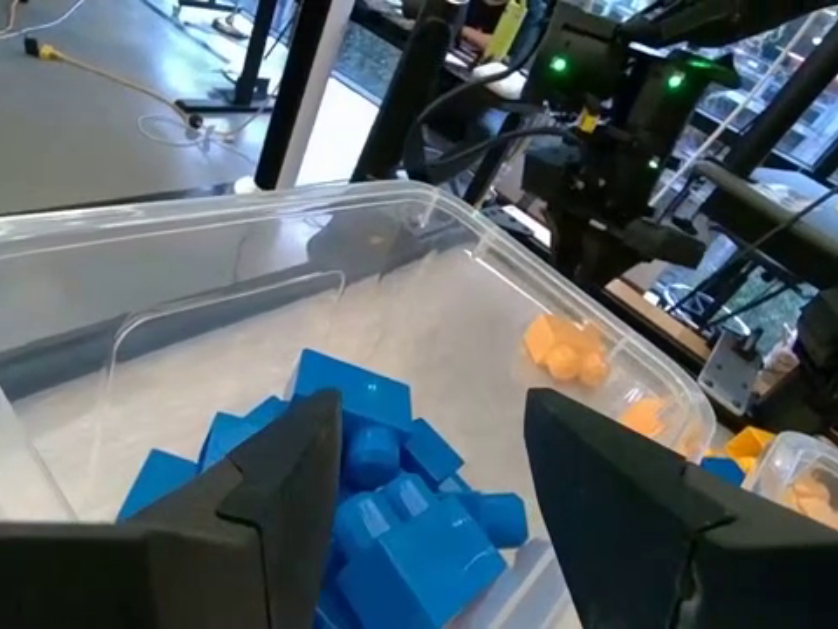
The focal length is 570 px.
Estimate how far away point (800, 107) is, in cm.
77.4
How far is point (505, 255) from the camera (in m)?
0.304
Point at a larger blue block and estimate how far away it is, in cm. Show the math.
Position in the image: (374, 395)
Endpoints: (291, 377), (409, 421)
Apparent span = √((409 − 291)² + (421 − 377)²) = 126 px
Real span ≈ 6.5 cm
Depth = focal length × real span ÷ apparent span = 570 × 6.5 ÷ 126 = 29.4 cm
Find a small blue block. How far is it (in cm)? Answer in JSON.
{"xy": [433, 460], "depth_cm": 31.6}
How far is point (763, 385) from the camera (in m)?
0.597
